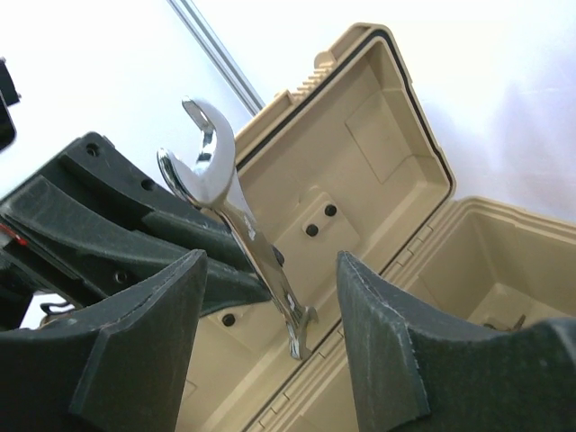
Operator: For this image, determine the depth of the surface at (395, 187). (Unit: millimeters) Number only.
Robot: 425
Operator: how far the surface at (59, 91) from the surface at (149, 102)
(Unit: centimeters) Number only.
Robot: 15.2
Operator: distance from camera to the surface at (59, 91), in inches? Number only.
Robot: 23.9
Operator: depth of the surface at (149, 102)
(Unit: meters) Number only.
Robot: 0.693
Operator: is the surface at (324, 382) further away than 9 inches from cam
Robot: Yes.
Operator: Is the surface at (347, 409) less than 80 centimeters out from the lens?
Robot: Yes.
